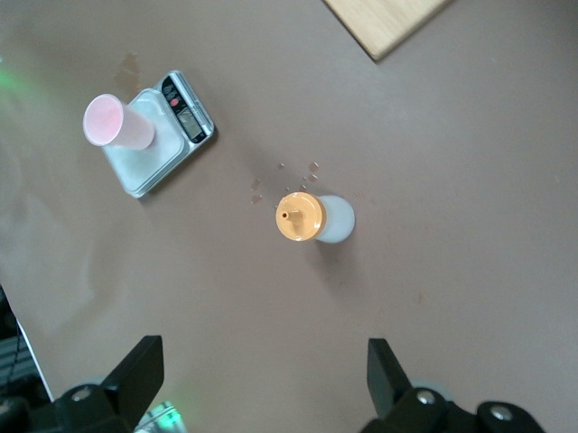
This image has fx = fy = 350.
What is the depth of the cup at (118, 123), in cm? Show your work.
Actual size ≈ 6.6 cm
Endpoints: (116, 145), (121, 101)
Size in pixels = √((121 − 116)² + (145 − 101)²) = 44 px
Distance from the camera = focal length × actual size ÷ size in pixels = 350 × 6.6 ÷ 44 = 52.5 cm
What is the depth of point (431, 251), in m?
0.48
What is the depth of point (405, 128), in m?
0.50
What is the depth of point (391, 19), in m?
0.49
